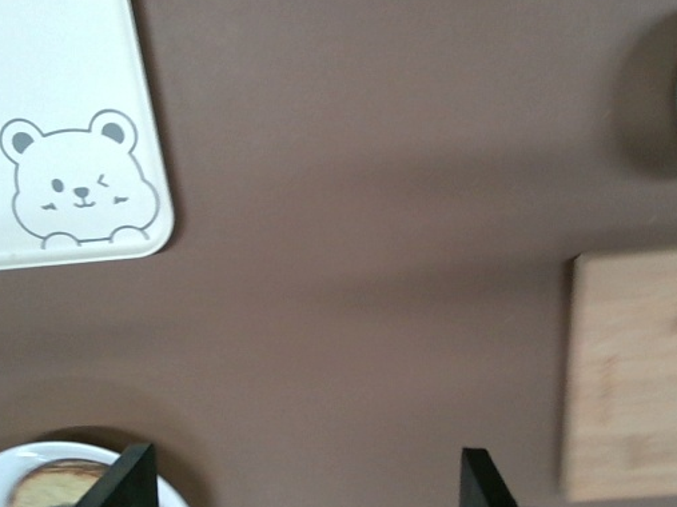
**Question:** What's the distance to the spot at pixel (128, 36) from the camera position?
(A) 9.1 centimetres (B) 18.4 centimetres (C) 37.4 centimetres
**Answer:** (C) 37.4 centimetres

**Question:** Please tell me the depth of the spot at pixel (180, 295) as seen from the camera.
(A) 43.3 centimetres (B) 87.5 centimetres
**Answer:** (A) 43.3 centimetres

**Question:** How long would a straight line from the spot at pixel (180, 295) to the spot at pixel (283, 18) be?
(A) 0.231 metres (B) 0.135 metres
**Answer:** (A) 0.231 metres

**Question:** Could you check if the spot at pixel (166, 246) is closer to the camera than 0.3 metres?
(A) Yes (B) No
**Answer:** (B) No

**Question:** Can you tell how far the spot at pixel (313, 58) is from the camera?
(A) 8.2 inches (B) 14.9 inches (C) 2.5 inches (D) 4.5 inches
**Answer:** (B) 14.9 inches

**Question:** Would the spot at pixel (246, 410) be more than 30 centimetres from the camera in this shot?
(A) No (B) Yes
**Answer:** (B) Yes

